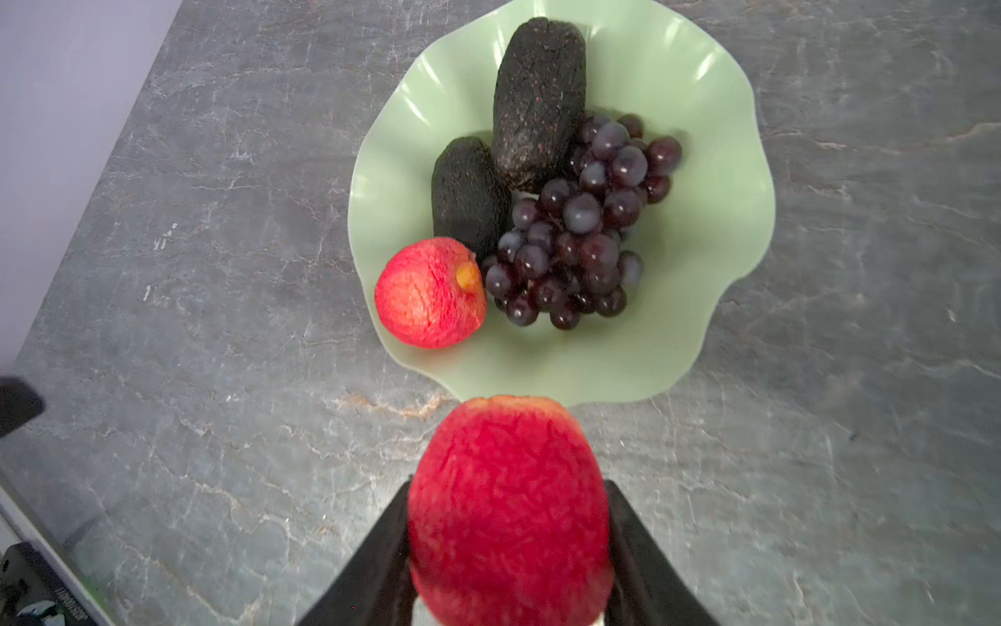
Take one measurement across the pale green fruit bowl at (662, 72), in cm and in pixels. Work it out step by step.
Physical size ~ 22.8 cm
Edge pixels: (349, 202), (774, 202)
Size in pixels = 774 - 349 = 425 px
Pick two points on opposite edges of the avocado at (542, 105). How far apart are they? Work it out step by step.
Physical size ~ 5.0 cm
Edge pixels: (494, 97), (582, 113)
Size in pixels = sqrt((582 - 494)**2 + (113 - 97)**2) = 89 px
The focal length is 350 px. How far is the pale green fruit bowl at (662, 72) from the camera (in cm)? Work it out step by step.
Depth = focal length * physical size / size in pixels = 350 * 22.8 / 425 = 18.8 cm
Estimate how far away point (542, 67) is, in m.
0.18
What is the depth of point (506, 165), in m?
0.20
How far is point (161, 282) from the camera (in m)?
0.35
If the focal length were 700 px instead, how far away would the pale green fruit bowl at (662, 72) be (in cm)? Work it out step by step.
Depth = focal length * physical size / size in pixels = 700 * 22.8 / 425 = 37.6 cm
